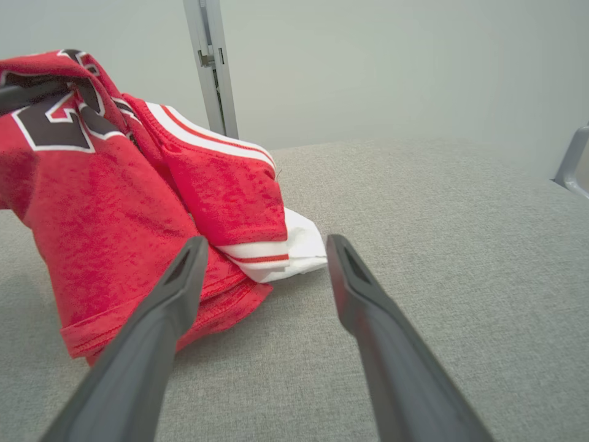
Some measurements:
**is pixel 291,189 further away than 80 cm from cam
Reply YES or NO.**
NO

**Are the camera and pixel 421,52 separated by more than 40 cm? Reply YES or NO.**
YES

**Need the camera-distance difference: pixel 358,85 minus pixel 346,425. In cm, please. Roughly is fine. Number only.**
61

**is pixel 402,99 further away than 50 cm from cam
Reply YES or NO.**
YES

